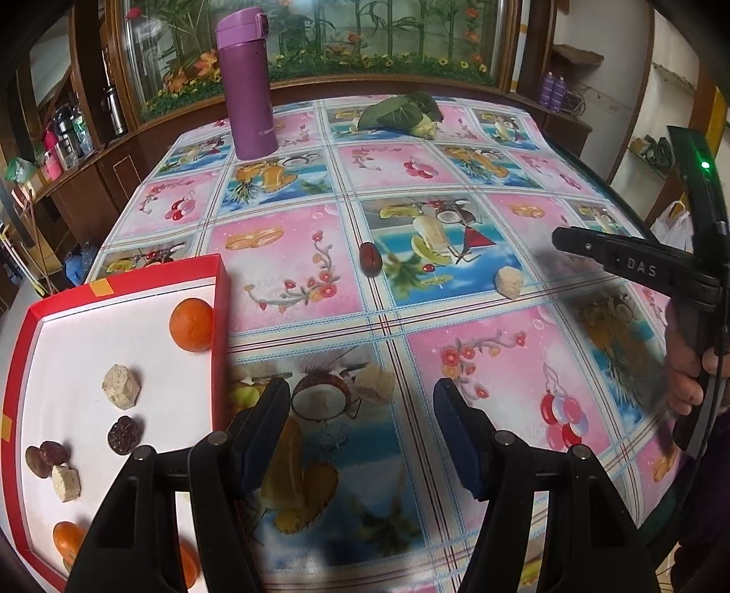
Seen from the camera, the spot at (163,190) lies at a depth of 0.293 m.
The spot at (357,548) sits 0.104 m from the camera.
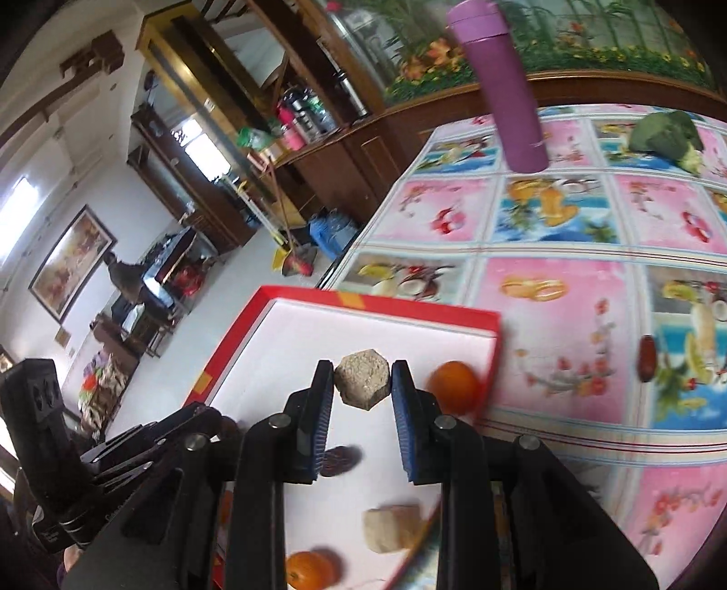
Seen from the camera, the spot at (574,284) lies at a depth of 0.165 m.
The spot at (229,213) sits 3.322 m from the camera.
